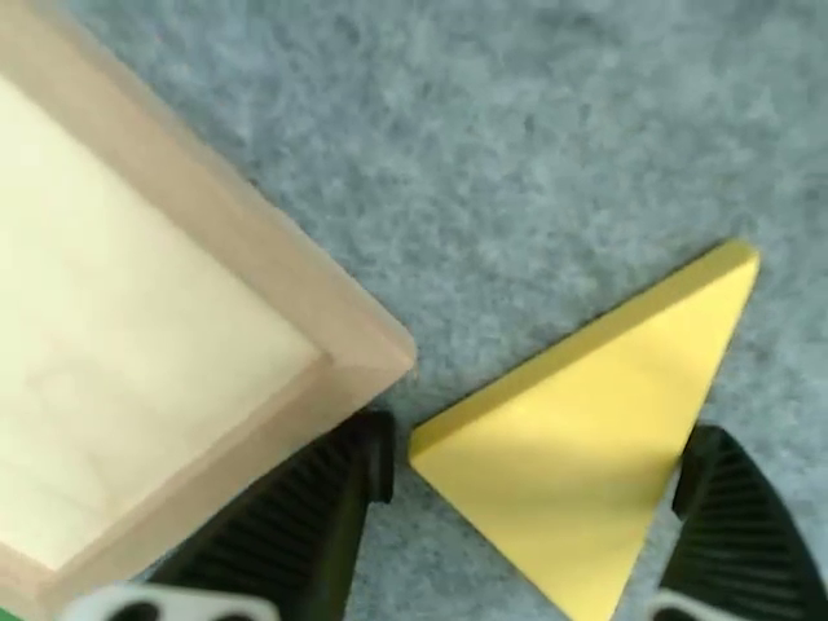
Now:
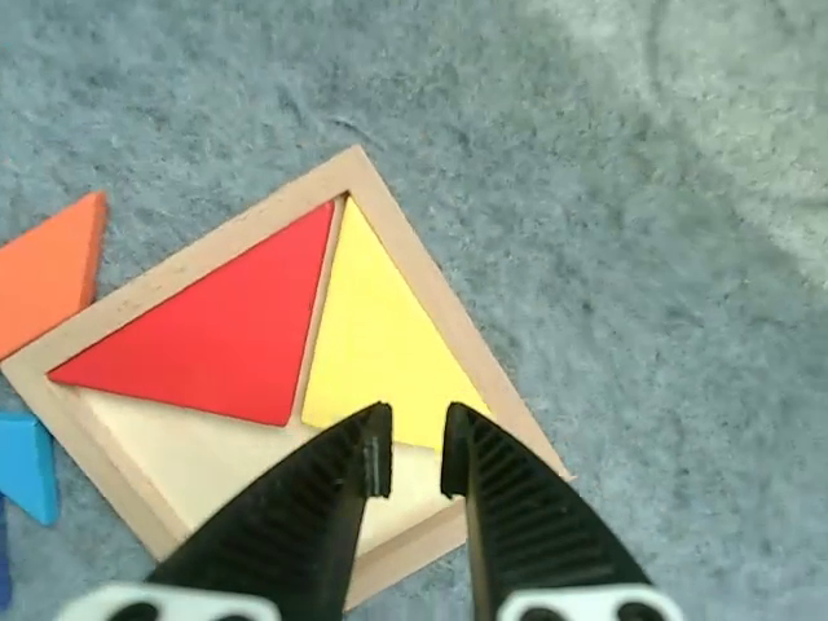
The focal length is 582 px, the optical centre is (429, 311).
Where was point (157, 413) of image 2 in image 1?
out of view
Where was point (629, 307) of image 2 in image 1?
[450, 19]
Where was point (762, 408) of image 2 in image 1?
[766, 205]
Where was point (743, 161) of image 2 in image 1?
out of view
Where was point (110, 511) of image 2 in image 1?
out of view
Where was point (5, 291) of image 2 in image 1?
out of view
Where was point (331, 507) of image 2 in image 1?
on the gripper
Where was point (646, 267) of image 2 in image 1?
out of view
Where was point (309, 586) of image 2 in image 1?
on the gripper
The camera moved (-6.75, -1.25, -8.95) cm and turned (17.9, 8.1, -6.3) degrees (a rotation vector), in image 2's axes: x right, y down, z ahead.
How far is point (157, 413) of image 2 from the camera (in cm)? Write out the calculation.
In image 1: out of view, so can't triangulate
Depth ~ 17.7 cm
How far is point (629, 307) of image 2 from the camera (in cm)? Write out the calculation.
In image 1: (450, 19)
Lens distortion: small
Corrected for the turn = (450, 19) rotated by (-17.9, -8.1, 6.3) degrees = (388, 220)
Shift in x = 388 - 629 = -241 px
Pixels from centre = 388 - 429 = -41 px
Depth = (focal length * move right - pixels from centre * move ahead) / shift = (582 * (-6.75) - (-41) * (-8.95)) / (-241) = (-3928.5 - 366.95) / (-241) = -4295.45 / (-241) = 17.8 cm
